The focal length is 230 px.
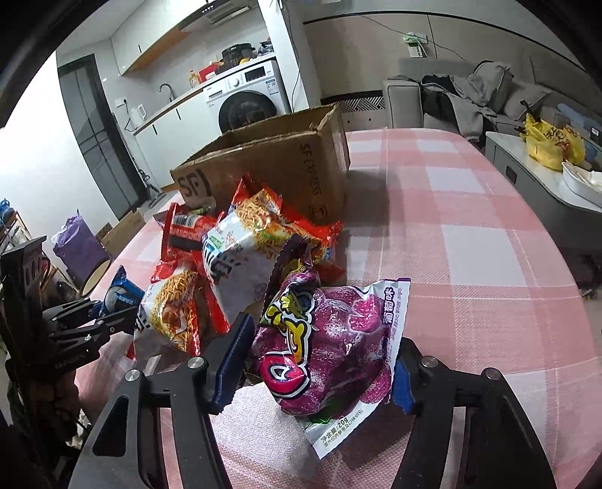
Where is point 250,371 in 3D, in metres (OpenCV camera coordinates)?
(-0.027, 0.050, 0.092)

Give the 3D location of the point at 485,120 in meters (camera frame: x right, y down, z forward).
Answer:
(1.192, -0.948, 1.019)

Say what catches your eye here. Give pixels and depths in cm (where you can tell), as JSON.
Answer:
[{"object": "puffy purple snack packet", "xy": [339, 339], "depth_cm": 9.1}, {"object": "low white side table", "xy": [546, 181]}, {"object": "open brown cardboard box", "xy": [271, 169], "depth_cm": 24.5}]

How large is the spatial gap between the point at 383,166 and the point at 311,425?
0.413m

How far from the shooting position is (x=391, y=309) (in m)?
0.098

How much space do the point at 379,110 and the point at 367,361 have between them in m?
2.556

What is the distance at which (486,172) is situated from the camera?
317 millimetres

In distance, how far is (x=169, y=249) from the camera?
9.80 inches

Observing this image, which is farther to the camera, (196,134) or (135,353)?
(196,134)

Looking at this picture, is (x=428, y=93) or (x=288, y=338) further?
(x=428, y=93)

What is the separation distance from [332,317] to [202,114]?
2.572 metres

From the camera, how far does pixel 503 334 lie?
13.8cm

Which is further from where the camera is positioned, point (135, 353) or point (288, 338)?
point (135, 353)

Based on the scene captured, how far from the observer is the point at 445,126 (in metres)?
1.119

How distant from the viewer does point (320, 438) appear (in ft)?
0.273

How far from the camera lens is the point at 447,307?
0.175m

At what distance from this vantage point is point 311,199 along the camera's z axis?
264 mm

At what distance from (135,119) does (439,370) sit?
140.38 inches
